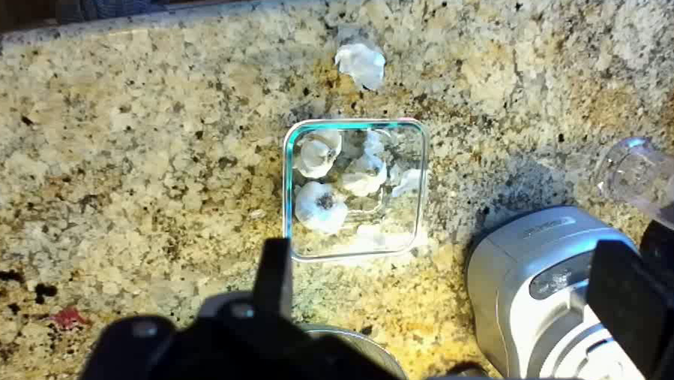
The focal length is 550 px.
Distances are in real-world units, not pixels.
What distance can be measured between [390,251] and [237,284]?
203 millimetres

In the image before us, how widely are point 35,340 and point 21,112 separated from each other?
0.270 m

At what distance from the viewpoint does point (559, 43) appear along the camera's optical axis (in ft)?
2.253

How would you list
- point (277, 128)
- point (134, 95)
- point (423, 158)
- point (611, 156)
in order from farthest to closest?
1. point (611, 156)
2. point (423, 158)
3. point (277, 128)
4. point (134, 95)

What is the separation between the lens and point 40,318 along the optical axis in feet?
2.079

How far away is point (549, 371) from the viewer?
0.651 metres

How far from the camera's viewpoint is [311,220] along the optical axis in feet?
2.063

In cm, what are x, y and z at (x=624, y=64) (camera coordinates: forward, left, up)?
(72.2, -37.4, 16.2)

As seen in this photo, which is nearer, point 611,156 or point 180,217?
point 180,217

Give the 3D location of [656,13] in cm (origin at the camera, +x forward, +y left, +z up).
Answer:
(70.8, -40.6, 22.3)

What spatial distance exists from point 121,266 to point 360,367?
1.993ft

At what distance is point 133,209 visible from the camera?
61.9cm

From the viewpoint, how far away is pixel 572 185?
2.512ft

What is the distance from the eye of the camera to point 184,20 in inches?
22.43

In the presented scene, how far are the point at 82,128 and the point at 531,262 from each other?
0.523 m

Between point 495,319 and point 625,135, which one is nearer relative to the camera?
point 495,319

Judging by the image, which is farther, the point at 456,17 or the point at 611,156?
the point at 611,156

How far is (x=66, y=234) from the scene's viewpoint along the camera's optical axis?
1.999ft

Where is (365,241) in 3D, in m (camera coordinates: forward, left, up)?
(0.708, -0.037, -0.067)

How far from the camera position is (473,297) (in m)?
0.744

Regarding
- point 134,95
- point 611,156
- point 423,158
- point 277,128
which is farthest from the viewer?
point 611,156

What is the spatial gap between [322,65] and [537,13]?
0.270 metres

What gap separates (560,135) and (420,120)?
20.4cm
